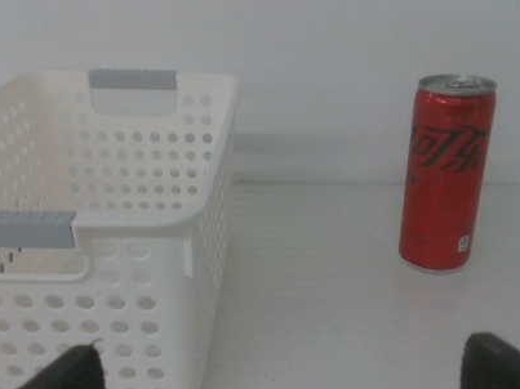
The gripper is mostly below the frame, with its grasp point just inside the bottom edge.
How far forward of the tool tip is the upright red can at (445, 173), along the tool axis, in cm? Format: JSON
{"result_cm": 29.9}
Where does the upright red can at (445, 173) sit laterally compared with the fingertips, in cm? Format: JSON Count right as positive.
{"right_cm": 12.5}
